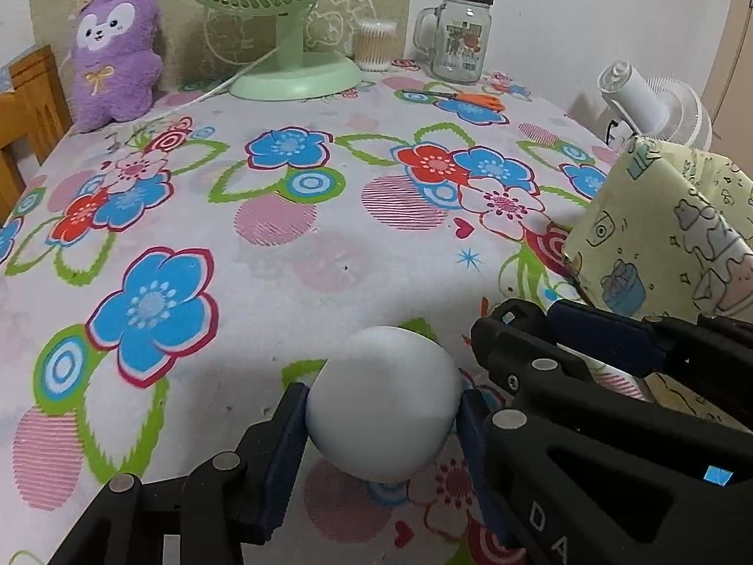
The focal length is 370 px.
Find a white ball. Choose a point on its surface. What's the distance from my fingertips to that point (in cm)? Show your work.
Where the fingertips would meet: pixel (380, 393), depth ≈ 13.1 cm
White ball: pixel (384, 403), depth ≈ 10.4 cm
Ahead = object depth − fingertip depth = 10.4 − 13.1 = -2.7 cm
Right of the fingertips ≈ 0.1 cm
Down from the fingertips ≈ -0.4 cm
Straight-line distance = √(ahead² + right² + down²) = √((-2.7)² + 0.1² + (-0.4)²) = 2.7 cm
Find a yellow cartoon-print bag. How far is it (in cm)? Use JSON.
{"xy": [686, 251], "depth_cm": 12.2}
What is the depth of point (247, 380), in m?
0.152
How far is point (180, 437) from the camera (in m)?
0.131
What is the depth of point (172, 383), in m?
0.147
